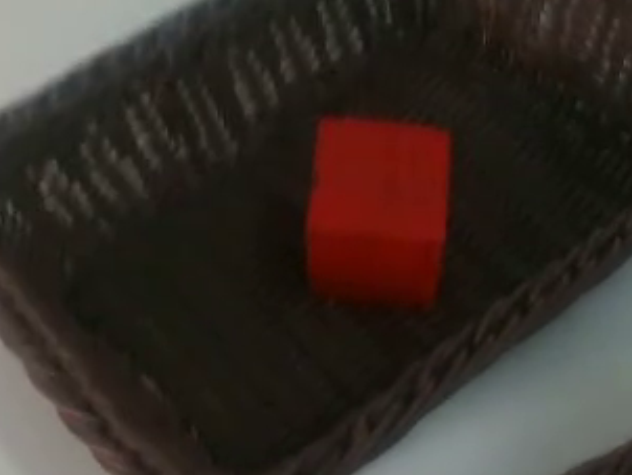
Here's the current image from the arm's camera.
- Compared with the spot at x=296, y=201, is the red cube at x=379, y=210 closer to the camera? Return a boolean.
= True
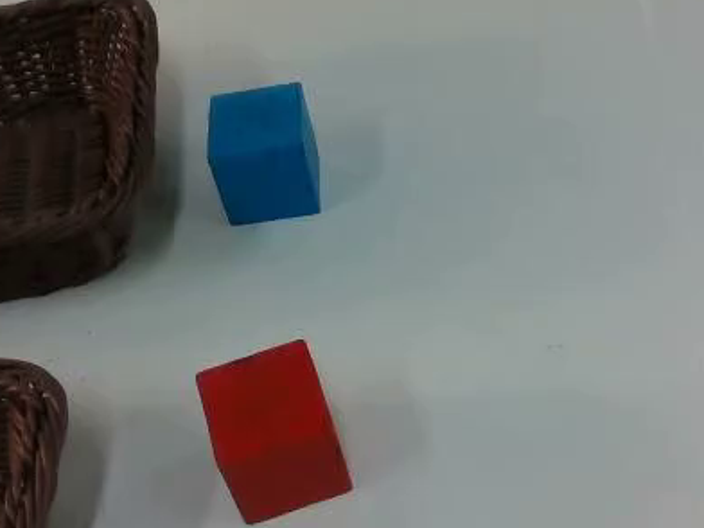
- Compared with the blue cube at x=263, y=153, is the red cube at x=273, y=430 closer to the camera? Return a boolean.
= True
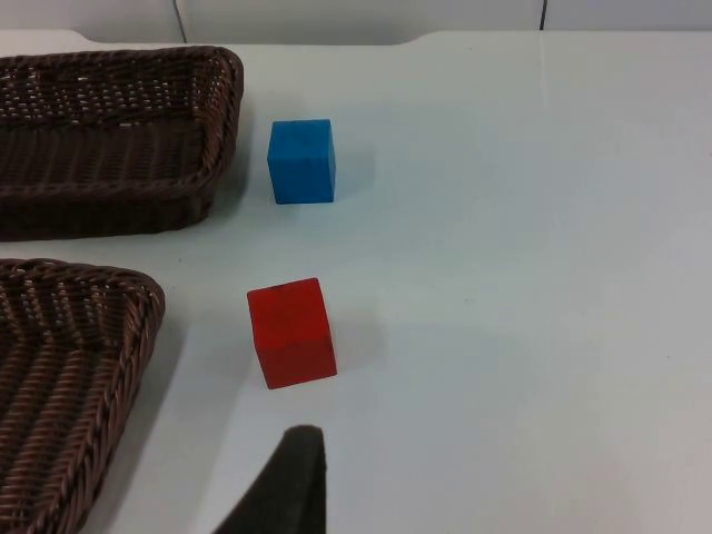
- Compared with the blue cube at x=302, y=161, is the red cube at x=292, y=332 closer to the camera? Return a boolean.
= True
